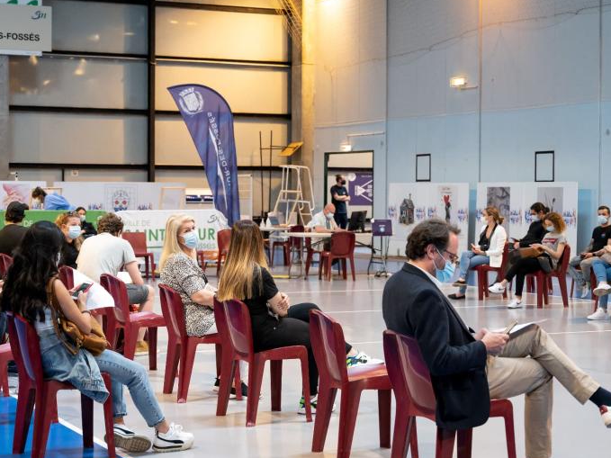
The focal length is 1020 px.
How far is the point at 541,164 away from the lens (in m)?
17.1

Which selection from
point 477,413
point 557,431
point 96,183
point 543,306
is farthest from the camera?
point 96,183

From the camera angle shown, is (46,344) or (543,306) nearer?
(46,344)

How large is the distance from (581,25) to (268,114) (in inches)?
371

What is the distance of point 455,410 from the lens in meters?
4.10

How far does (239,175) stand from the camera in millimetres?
23666

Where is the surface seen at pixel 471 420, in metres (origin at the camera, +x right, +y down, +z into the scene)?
(0.66, 0.76, 4.09)

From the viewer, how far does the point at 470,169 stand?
1863cm

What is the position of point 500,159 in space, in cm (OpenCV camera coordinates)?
(340, -121, 1796)

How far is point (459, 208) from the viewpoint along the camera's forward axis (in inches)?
726

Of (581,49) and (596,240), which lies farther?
(581,49)

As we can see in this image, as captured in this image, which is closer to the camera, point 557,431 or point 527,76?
point 557,431

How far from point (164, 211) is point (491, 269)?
6119 mm

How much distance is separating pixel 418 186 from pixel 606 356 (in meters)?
11.5

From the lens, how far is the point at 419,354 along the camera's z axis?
4203mm

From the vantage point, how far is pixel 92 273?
7.96 metres

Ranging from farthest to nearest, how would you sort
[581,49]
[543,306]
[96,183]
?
1. [96,183]
2. [581,49]
3. [543,306]

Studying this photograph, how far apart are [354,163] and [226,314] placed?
727 inches

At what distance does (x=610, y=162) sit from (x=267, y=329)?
11.2m

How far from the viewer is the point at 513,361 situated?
4305 millimetres

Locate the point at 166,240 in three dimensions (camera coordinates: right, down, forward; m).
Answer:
(-0.94, 0.08, 6.90)

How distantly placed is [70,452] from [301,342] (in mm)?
1459

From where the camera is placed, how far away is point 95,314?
757 cm
